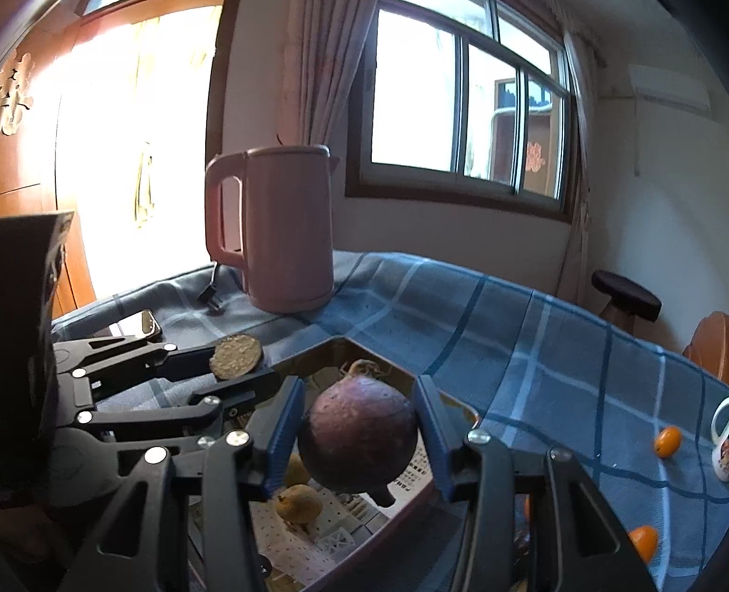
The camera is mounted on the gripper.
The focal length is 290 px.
What's the additional depth of the point at (569,198) compared with the point at (125,398)? Answer in inches.
=> 60.8
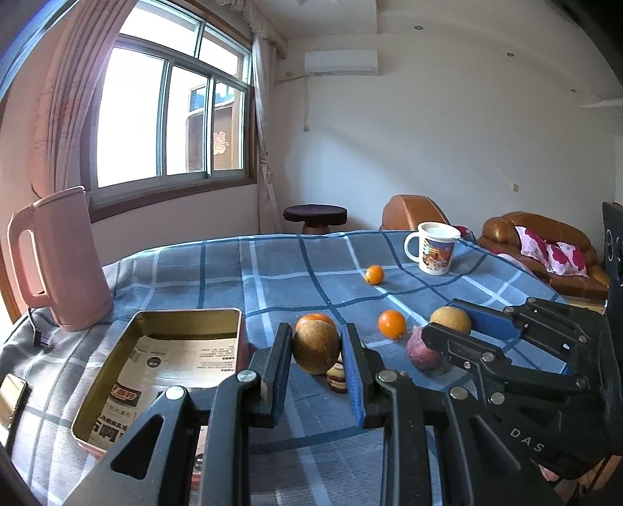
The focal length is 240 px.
What's the additional depth of the point at (299,219) compared with the point at (424,292)? Answer in inches.
=> 69.8
